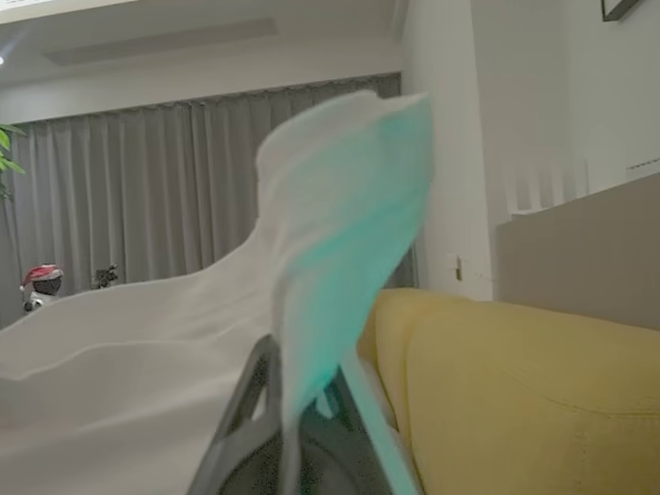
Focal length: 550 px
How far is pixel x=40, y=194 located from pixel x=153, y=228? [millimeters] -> The 3D distance between pixel x=40, y=194 and pixel x=153, y=228 comes to 893 mm.
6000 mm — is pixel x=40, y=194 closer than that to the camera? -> yes
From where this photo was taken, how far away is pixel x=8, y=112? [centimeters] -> The range from the camera to pixel x=8, y=112 is 386.8 cm.
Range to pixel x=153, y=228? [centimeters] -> The range from the camera to pixel x=153, y=228 is 385.2 cm.
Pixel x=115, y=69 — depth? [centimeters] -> Pixel x=115, y=69 is at a depth of 386.6 cm.
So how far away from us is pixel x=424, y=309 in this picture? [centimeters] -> Pixel x=424, y=309 is at a depth of 164.4 cm.
